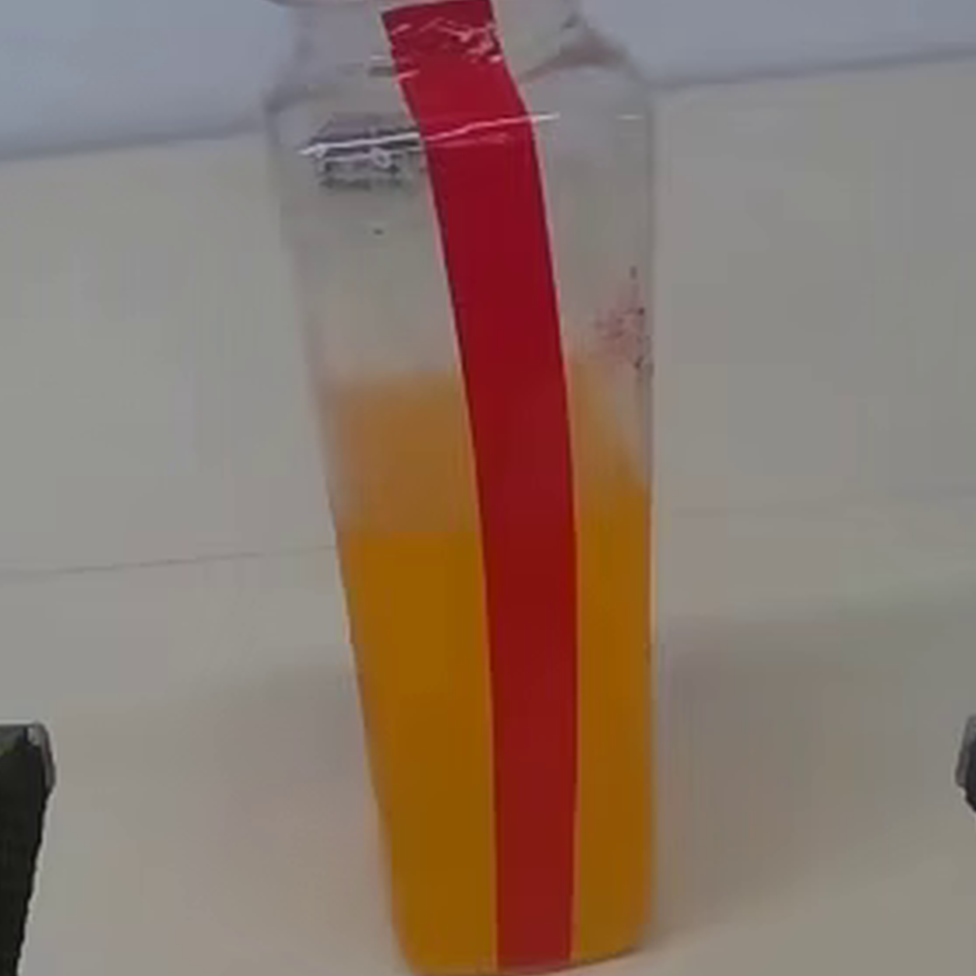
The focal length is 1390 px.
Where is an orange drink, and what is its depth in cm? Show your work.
Pixel: (400, 683)
Opposite edges: (317, 399), (652, 377)
Apparent size = √((652 − 317)² + (399 − 377)²) = 336 px
Real size ≈ 4.0 cm
Distance from the camera = focal length × real size / apparent size = 1390 × 4.0 / 336 = 16.5 cm
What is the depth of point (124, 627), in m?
0.315
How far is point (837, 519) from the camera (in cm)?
31.5
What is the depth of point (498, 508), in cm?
16.7
